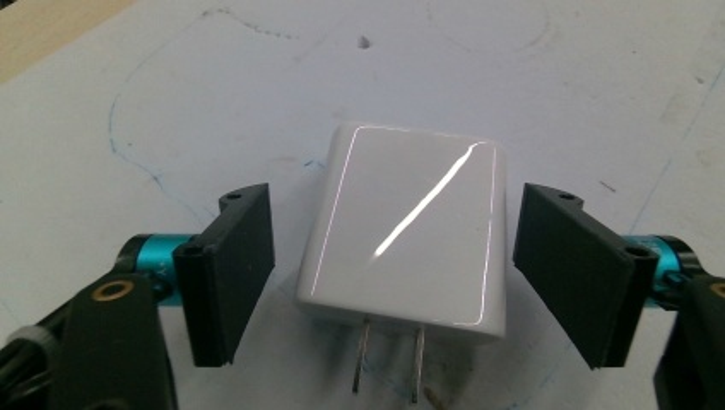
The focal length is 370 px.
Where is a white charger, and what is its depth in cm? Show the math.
Position in the image: (404, 263)
Endpoints: (307, 252), (504, 277)
Size in the image = sqrt((504 - 307)^2 + (277 - 252)^2) = 199 px
Actual size: about 4.4 cm
Depth = focal length * actual size / size in the image = 370 * 4.4 / 199 = 8.2 cm
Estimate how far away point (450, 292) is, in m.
0.079
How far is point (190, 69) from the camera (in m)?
0.144
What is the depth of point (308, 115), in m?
0.134
